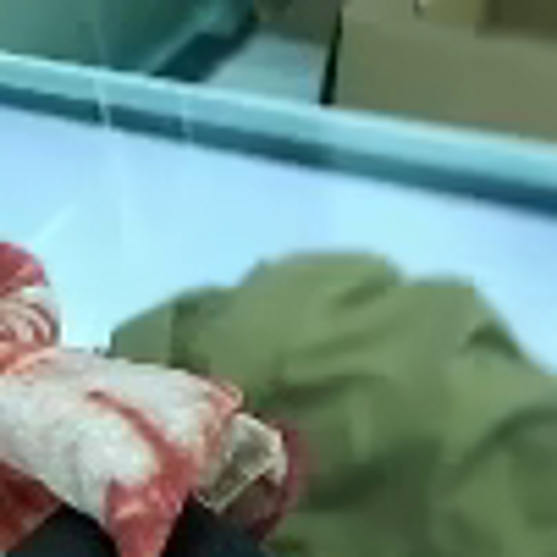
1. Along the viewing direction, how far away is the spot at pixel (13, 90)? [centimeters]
Estimated at 146.9 cm.
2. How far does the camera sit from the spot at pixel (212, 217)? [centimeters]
120.8 cm from the camera.
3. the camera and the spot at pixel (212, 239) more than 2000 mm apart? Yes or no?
No.
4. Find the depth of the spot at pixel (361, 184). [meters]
I'd say 1.230 m.
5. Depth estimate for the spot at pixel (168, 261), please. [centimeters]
About 115.8 cm from the camera.
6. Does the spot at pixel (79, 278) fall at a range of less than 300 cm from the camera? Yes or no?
Yes.
